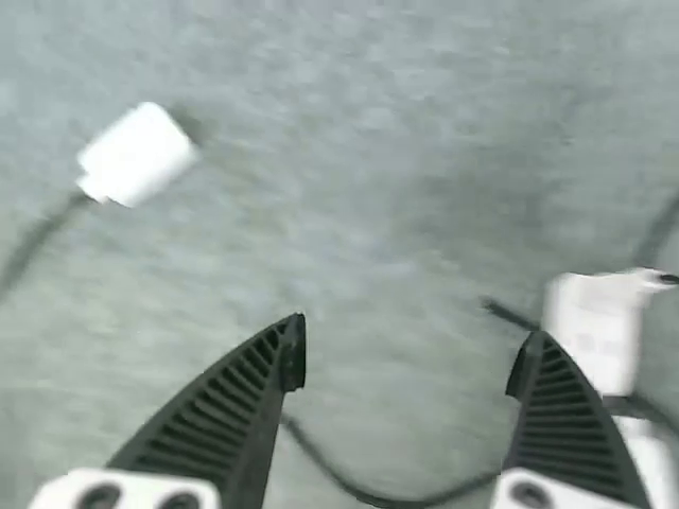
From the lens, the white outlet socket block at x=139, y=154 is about 25 centimetres away.
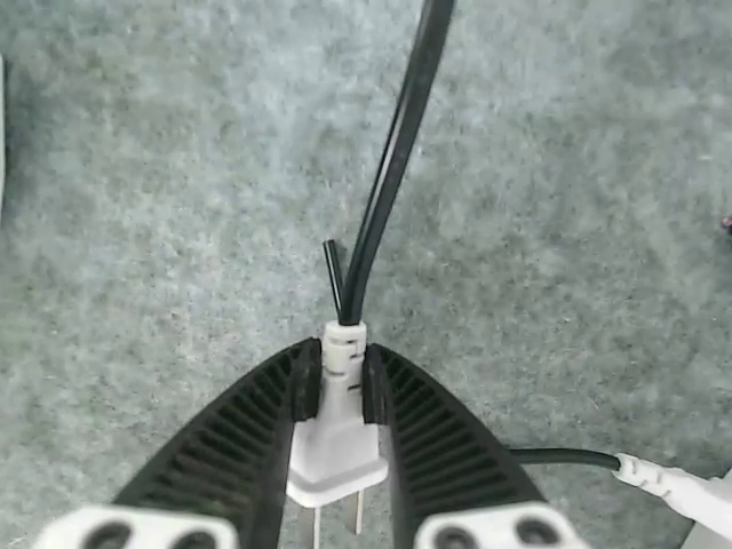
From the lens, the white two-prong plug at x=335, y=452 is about 13 centimetres away.
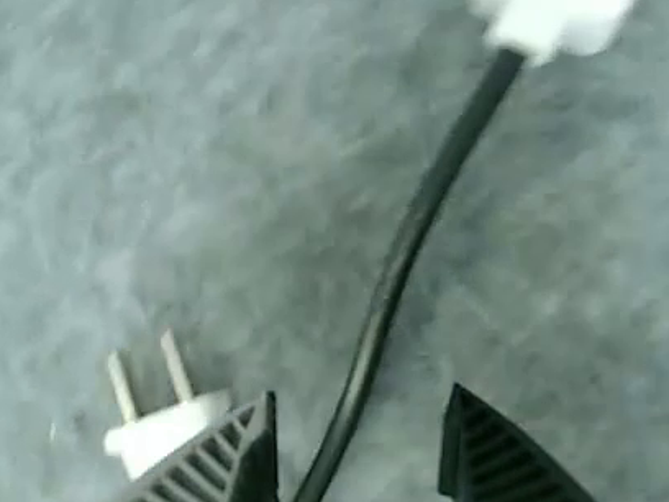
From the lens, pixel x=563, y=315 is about 14 centimetres away.
